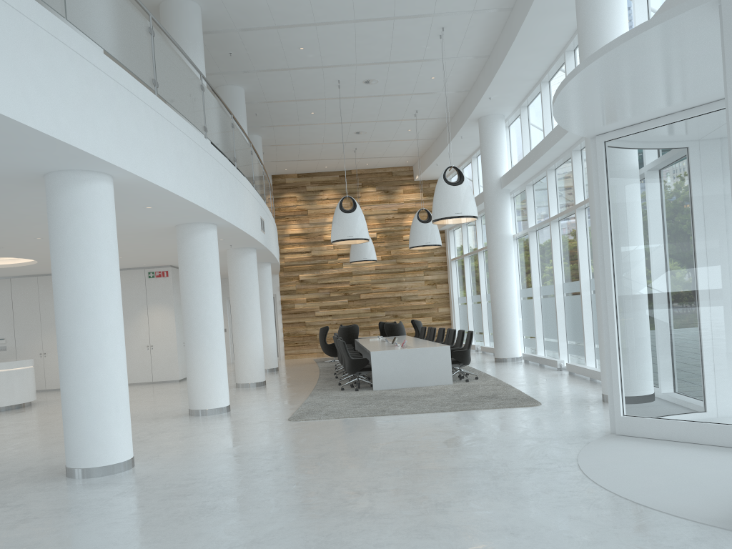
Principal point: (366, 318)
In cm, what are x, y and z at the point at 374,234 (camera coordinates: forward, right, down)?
(2304, 32, -306)

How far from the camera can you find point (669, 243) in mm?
6100

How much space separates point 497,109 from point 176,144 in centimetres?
957

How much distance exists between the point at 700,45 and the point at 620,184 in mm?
2175

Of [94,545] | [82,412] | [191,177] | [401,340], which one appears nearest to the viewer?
[94,545]

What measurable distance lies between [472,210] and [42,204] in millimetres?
7165

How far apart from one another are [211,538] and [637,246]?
4818 mm

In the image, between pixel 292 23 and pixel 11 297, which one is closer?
pixel 292 23

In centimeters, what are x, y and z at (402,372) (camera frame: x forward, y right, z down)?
(1184, 67, 102)

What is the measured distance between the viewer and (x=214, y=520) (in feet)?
15.5

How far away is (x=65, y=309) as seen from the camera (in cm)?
637

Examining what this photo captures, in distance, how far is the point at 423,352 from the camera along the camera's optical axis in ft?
38.9

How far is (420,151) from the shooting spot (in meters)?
21.1

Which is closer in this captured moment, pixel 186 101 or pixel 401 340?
pixel 186 101

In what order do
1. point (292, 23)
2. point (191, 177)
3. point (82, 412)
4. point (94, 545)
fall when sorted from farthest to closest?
point (292, 23)
point (191, 177)
point (82, 412)
point (94, 545)

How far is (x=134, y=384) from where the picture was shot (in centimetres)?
1679

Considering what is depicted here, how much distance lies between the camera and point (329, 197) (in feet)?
75.5

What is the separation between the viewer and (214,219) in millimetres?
9939

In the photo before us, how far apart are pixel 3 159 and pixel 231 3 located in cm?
603

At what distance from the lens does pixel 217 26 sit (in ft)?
36.8

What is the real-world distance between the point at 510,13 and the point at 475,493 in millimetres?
9682

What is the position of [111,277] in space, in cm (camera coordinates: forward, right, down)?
(657, -263, -42)

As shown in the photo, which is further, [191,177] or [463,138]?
[463,138]
